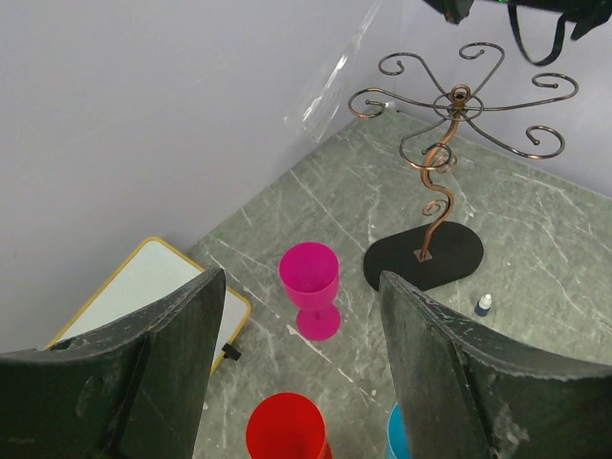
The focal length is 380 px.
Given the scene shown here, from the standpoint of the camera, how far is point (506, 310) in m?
0.61

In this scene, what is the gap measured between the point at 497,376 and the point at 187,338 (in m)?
0.08

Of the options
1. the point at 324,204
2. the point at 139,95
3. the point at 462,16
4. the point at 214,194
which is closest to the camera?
the point at 462,16

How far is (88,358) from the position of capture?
0.06 m

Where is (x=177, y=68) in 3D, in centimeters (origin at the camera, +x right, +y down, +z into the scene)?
(-19.2, -24.6, 56.0)

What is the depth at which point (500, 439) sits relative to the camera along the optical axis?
65mm

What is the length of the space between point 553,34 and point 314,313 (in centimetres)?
65.0

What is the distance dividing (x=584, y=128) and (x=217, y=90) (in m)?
0.70

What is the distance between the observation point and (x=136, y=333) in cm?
8.7

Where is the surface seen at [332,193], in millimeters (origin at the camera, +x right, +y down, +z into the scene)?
(59, -83, 814)

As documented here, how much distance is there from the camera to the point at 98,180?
557mm

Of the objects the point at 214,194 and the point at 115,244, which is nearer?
the point at 115,244

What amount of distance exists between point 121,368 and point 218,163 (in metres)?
0.67

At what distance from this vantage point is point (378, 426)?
52.6 cm

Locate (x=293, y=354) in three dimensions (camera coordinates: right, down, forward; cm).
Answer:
(-1.9, 19.8, 60.5)

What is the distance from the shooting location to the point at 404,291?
0.12m

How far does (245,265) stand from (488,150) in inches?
23.47

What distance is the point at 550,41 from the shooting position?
2.201ft

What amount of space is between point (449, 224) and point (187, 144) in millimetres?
498

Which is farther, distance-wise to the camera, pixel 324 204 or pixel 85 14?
pixel 324 204

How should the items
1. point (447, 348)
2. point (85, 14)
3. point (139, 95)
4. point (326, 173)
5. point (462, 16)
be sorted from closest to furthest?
point (447, 348), point (462, 16), point (85, 14), point (139, 95), point (326, 173)

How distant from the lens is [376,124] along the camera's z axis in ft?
3.09

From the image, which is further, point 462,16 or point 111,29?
point 111,29
